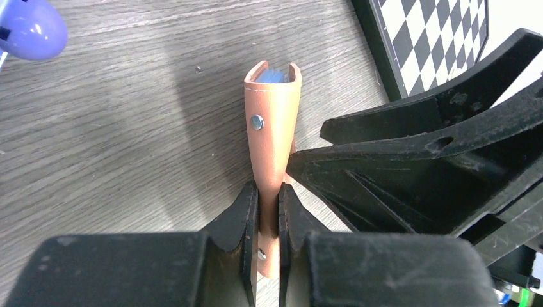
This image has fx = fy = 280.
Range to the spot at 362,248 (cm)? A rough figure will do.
About 3 centimeters
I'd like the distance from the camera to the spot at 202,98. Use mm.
About 163 millimeters
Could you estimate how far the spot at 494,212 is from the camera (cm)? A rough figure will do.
About 10 centimeters
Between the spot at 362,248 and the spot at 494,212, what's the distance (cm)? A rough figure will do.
About 9 centimeters
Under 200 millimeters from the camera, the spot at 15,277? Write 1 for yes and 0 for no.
1
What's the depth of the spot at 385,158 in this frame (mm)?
About 117 millimeters
